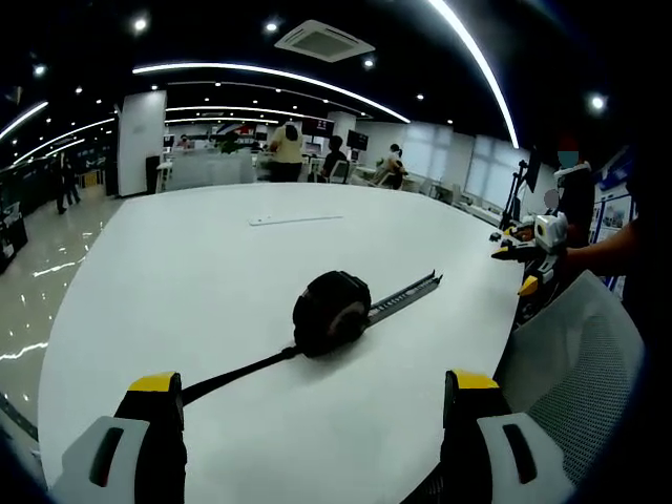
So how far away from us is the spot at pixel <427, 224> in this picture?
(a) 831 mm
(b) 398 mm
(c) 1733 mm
(a) 831 mm
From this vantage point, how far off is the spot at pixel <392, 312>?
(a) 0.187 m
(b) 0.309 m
(b) 0.309 m
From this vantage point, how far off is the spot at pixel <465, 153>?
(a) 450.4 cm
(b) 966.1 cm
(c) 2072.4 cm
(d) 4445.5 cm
(a) 450.4 cm
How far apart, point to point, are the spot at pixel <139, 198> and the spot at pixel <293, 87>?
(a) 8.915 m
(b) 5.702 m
(b) 5.702 m
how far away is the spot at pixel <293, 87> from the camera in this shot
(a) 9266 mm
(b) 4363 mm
(b) 4363 mm
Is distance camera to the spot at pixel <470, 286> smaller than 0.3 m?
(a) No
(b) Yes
(a) No
